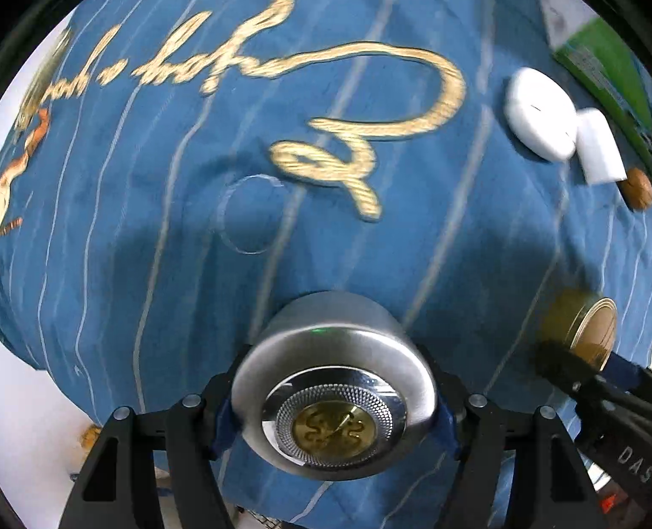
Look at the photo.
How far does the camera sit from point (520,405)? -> roughly 10.0 centimeters
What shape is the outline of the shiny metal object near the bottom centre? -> Its outline is round.
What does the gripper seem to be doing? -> It seems to be picking up or setting down a round metal object between its jaws.
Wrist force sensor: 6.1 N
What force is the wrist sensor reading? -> 6.1 N
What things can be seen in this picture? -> There is a blue cloth with pale lines and gold embroidery, a round silver metal object, two small white objects, a gold-coloured round item, part of something green, and black gripper parts.
